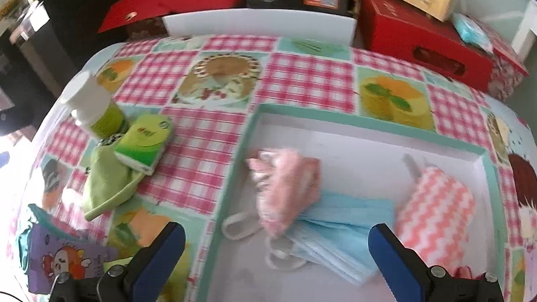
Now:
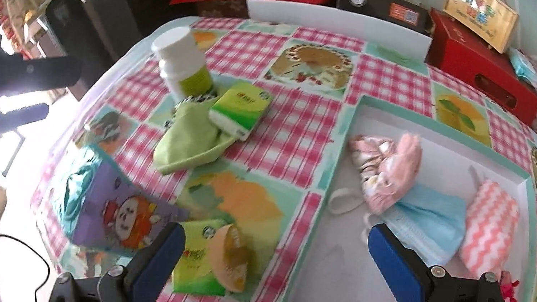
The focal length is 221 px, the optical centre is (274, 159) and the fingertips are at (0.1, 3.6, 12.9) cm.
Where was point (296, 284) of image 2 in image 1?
out of view
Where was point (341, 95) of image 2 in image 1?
[245, 105]
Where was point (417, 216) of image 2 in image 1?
[328, 232]
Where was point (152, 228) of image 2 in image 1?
[86, 271]
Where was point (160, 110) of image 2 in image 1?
[87, 152]
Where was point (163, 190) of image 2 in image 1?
[97, 232]
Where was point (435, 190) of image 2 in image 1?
[352, 196]
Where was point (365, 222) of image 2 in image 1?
[267, 245]
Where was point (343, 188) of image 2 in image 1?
[238, 213]
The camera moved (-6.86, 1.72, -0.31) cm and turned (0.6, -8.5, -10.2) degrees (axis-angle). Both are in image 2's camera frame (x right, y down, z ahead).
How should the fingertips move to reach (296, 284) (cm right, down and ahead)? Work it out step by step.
In image 1: out of view, so can't triangulate
Estimated depth ≈ 15.4 cm
Right of the camera ≈ 1.7 cm
Down from the camera ≈ 9.8 cm
From the fingertips = (right, down, depth) - fingertips = (1.7, 9.8, 15.4) - (0.1, 3.6, 12.9) = (1.6, 6.2, 2.5) cm
Is that point where the fingertips would close? no
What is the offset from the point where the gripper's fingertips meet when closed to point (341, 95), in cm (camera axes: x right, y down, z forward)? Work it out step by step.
In image 1: (245, 105)
Lens distortion: too large to triangulate
Estimated depth ≈ 26.2 cm
Right of the camera ≈ 8.4 cm
Down from the camera ≈ -8.1 cm
From the fingertips = (right, down, depth) - fingertips = (8.4, -8.1, 26.2) - (0.1, 3.6, 12.9) = (8.3, -11.7, 13.3) cm
Is that point where the fingertips would close? no
